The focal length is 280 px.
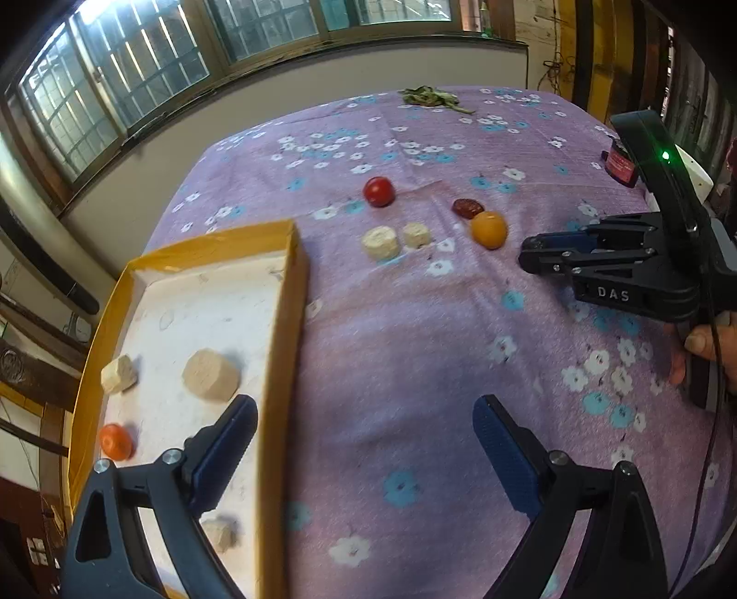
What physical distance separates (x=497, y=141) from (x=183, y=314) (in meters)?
0.451

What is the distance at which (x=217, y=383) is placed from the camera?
0.173 meters

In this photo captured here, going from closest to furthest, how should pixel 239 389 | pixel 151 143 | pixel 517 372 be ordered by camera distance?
pixel 517 372
pixel 239 389
pixel 151 143

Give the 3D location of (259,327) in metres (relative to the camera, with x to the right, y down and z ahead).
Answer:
(-0.084, 0.008, 0.219)

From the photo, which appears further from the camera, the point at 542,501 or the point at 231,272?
the point at 231,272

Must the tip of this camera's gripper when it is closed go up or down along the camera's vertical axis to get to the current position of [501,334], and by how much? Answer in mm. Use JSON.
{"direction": "up", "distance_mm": 23}

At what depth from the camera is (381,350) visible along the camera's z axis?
0.192 meters

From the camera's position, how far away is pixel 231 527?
13.9 centimetres

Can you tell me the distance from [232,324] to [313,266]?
8.7 cm

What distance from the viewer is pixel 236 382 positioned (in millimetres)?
192

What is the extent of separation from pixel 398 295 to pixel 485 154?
0.250 m

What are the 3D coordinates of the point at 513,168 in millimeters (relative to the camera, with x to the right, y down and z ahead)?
(180, -179, 273)

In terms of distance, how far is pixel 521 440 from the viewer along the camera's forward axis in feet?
0.249

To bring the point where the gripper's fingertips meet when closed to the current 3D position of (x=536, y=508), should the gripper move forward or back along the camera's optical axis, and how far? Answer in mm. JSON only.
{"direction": "back", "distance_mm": 77}

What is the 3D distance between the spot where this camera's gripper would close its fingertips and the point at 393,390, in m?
0.051

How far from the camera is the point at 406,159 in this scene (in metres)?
0.302

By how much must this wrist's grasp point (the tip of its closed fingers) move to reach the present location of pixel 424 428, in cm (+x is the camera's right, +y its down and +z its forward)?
(3.7, 3.3, 3.0)

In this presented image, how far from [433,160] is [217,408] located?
1.135ft

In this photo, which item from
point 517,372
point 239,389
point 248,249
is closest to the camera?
point 517,372

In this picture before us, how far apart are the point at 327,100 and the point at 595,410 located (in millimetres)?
1315

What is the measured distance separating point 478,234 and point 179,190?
1.729 feet

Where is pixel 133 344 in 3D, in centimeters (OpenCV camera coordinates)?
(-25.2, 3.0, 23.3)

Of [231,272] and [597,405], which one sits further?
[231,272]

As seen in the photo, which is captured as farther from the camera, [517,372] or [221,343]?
[221,343]

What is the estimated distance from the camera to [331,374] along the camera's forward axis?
0.621 ft

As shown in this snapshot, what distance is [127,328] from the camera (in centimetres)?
24.4

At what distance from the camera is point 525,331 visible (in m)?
0.176
